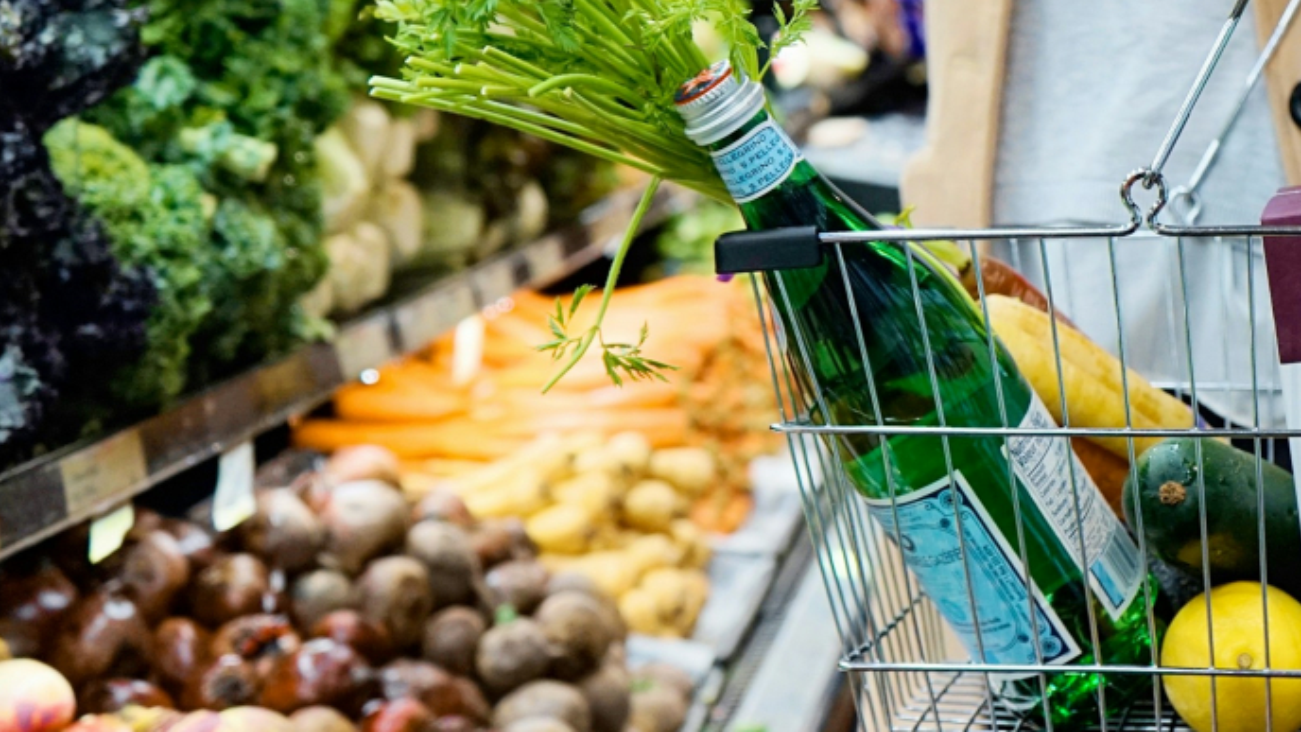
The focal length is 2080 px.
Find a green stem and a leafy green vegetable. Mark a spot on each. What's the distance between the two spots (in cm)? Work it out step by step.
Green stem: at (609, 286), depth ~ 77.5 cm
Leafy green vegetable: at (575, 31), depth ~ 78.8 cm
Difference across the image ~ 9.7 cm
Depth difference = 78.8 - 77.5 = 1.3 cm
Total distance = sqrt(difference across the image**2 + depth difference**2) = sqrt(9.7**2 + 1.3**2) = 9.8 cm
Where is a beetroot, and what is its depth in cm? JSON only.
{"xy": [318, 678], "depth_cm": 131.9}
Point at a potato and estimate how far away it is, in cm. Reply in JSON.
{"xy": [600, 570], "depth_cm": 178.1}
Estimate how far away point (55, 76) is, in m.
1.146
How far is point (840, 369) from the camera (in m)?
0.905
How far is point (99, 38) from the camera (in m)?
1.181
